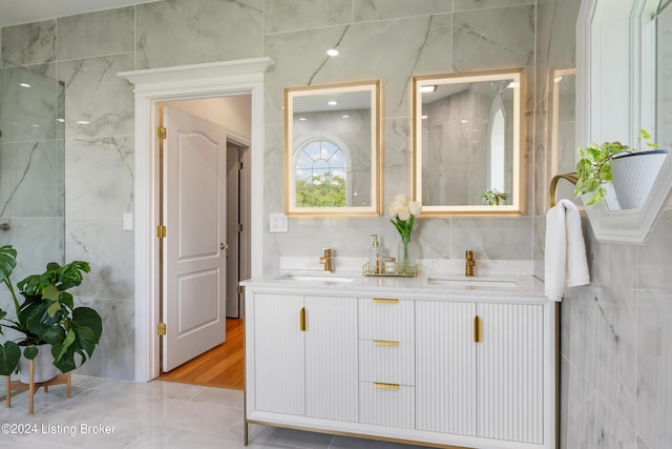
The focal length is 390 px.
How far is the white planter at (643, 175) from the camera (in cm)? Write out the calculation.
Endpoints: (638, 151), (638, 208)
Real size ≈ 13.7 cm
Apparent size = 208 - 151 = 57 px
Distance from the camera = focal length · real size / apparent size = 390 · 13.7 / 57 = 93.7 cm
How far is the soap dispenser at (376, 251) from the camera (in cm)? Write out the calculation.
Endpoints: (375, 234), (375, 274)
Real size ≈ 22.6 cm
Apparent size = 274 - 234 = 40 px
Distance from the camera = focal length · real size / apparent size = 390 · 22.6 / 40 = 220.3 cm
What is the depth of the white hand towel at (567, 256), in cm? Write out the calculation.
Endpoints: (560, 200), (560, 301)
Real size ≈ 34.3 cm
Apparent size = 301 - 200 = 101 px
Distance from the camera = focal length · real size / apparent size = 390 · 34.3 / 101 = 132.4 cm
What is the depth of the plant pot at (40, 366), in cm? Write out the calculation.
Endpoints: (19, 372), (58, 371)
Real size ≈ 24.7 cm
Apparent size = √((58 - 19)² + (372 - 371)²) = 39 px
Distance from the camera = focal length · real size / apparent size = 390 · 24.7 / 39 = 247.0 cm
